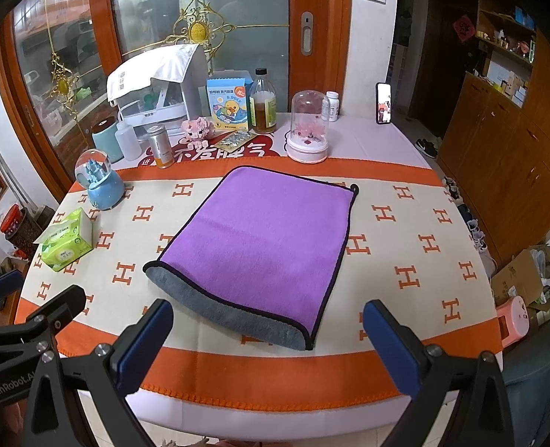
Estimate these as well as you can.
> Range to the surface at 410,109? Measure in inches. Just the number.
101.4
> I want to know how far the surface at 438,172 is from the camera. Measure in inches. Just the number.
71.9
> What distance is there between the surface at 188,195 and the surface at 438,172? Measure in inches. Just the number.
92.0
> Compared with the surface at 169,188, is the surface at 246,366 farther from the camera?
no
> Would you say the surface at 188,195 lies more than 30 inches from where the camera is?
no
